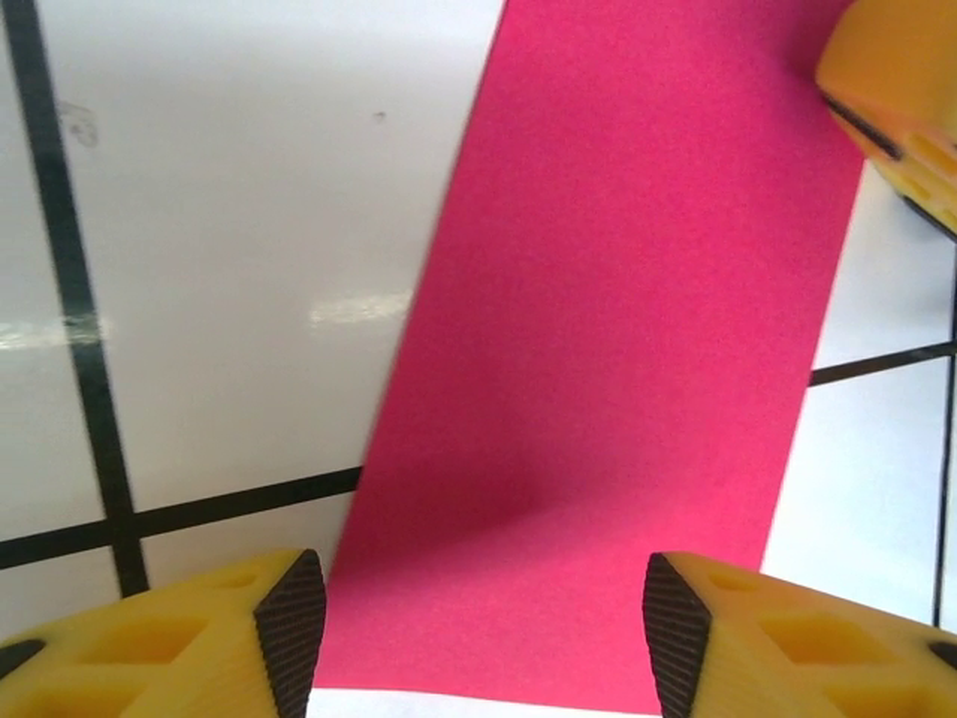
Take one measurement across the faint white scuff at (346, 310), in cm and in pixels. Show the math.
Real span ≈ 1.6 cm
Edge pixels: (309, 315), (409, 303)
Span in pixels = √((409 - 309)² + (315 - 303)²) = 101 px
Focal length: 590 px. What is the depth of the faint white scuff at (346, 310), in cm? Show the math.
Depth = focal length · real span / span in pixels = 590 · 1.6 / 101 = 9.3 cm
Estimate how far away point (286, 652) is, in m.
0.080
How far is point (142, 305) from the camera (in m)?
0.083
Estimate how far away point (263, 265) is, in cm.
8.8
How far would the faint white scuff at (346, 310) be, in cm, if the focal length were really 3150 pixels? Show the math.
Depth = focal length · real span / span in pixels = 3150 · 1.6 / 101 = 49.9 cm
